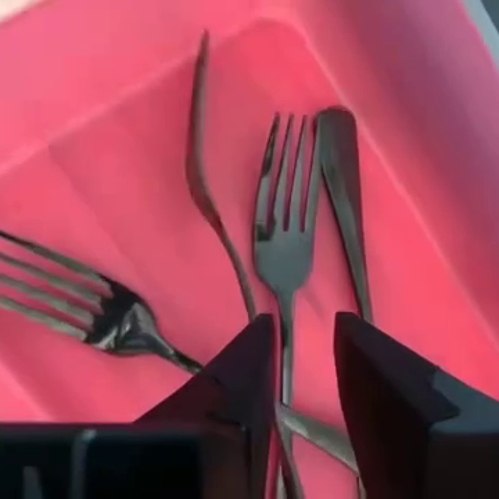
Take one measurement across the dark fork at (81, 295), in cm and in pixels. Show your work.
Physical span ≈ 2.5 cm
Endpoints: (66, 333), (93, 269)
Span in pixels = √((93 − 66)² + (333 − 269)²) = 69 px
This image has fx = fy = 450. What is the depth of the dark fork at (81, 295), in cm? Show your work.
Distance from the camera = focal length × physical span / span in pixels = 450 × 2.5 / 69 = 16.3 cm
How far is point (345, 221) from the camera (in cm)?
19.1
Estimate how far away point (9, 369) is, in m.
0.16
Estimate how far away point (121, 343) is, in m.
0.17
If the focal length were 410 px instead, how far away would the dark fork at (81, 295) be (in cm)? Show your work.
Distance from the camera = focal length × physical span / span in pixels = 410 × 2.5 / 69 = 14.9 cm
